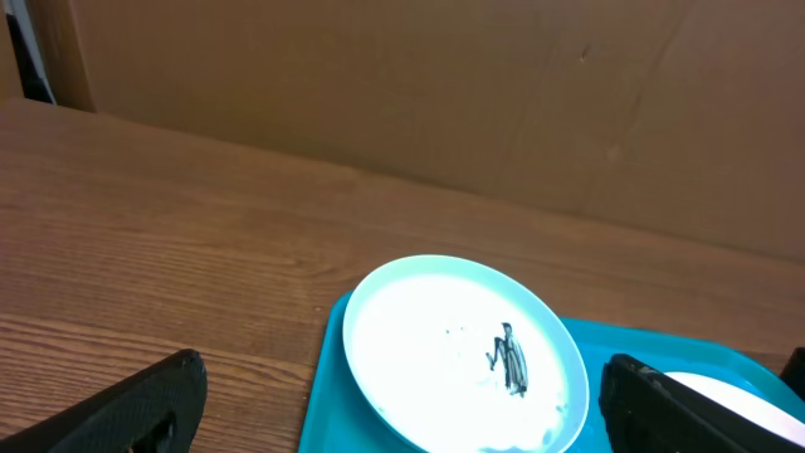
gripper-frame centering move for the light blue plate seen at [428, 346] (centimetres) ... right by 1.9 and down by 15.0
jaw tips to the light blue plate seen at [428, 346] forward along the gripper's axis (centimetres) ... 17.4
